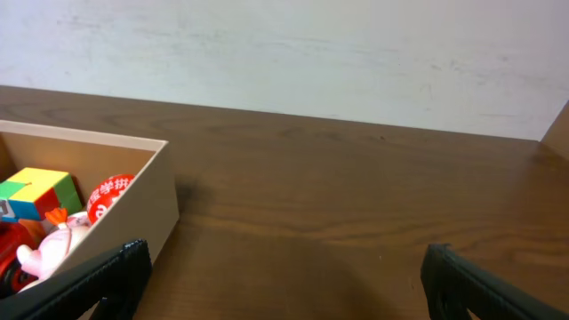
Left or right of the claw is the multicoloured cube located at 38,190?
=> Left for the multicoloured cube located at 38,190.
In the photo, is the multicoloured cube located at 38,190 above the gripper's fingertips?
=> Yes.
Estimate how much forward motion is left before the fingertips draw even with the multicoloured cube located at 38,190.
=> I'd say 17 cm.
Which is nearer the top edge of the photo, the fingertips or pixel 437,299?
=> The fingertips are nearer the top of the photo than pixel 437,299.
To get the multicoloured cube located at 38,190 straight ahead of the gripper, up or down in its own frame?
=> It's down in the gripper's frame.
